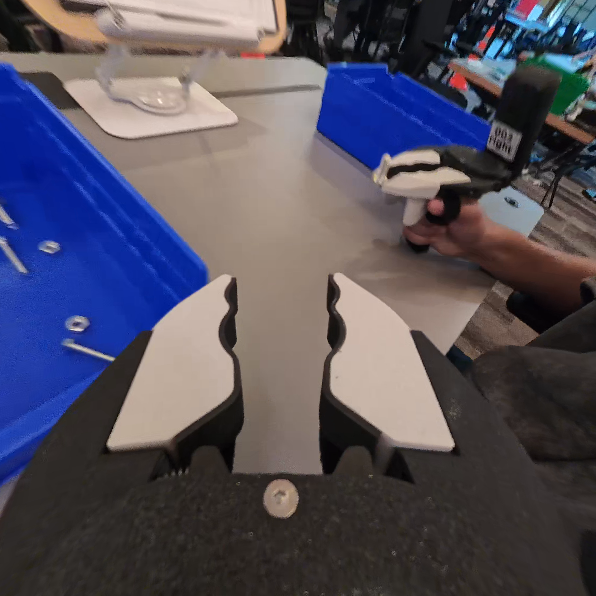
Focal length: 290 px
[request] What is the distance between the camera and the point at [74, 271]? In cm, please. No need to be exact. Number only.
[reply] 25
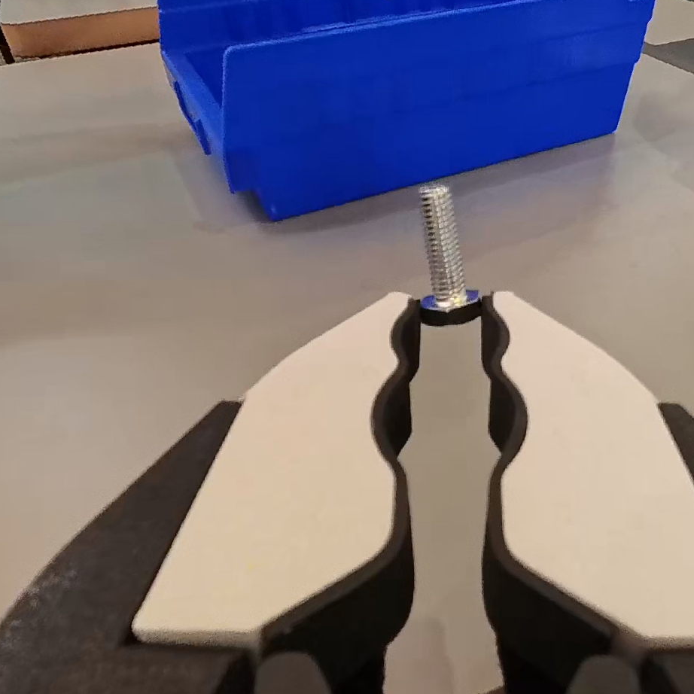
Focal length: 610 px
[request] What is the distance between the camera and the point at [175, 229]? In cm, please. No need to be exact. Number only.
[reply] 39
